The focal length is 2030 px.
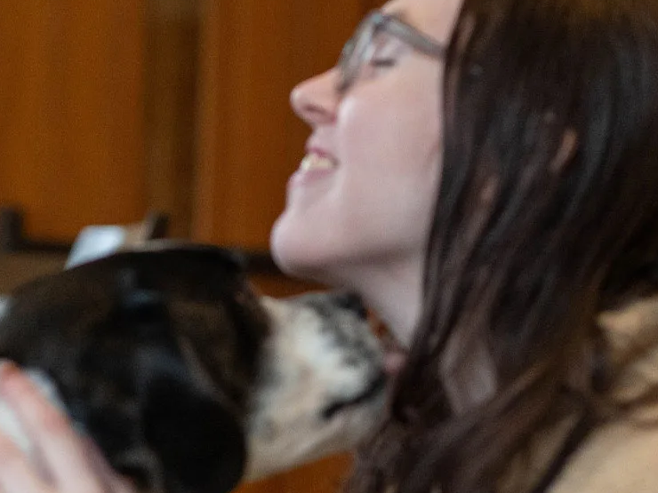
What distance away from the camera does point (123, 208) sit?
5921 mm

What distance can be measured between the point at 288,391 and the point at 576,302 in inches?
7.2

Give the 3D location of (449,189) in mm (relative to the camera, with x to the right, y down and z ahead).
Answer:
(72, -34, 1259)

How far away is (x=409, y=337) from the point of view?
4.38 ft

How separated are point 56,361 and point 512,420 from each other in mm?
266

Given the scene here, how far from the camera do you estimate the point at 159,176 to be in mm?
5960

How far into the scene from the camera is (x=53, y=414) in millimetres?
1159

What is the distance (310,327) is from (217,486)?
16 centimetres

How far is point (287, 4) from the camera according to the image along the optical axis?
6013 millimetres

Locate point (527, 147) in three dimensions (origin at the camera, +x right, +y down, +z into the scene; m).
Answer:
(0.12, -0.06, 1.24)

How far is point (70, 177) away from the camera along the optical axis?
19.2ft

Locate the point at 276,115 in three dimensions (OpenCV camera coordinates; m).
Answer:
(-0.15, -0.38, 5.97)

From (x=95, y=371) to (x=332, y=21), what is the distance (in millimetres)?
4906

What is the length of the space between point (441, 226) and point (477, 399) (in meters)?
0.11

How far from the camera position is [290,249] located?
1318mm

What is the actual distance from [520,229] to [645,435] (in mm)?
147

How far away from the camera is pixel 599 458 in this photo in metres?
1.18

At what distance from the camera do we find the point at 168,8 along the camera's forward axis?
5993mm
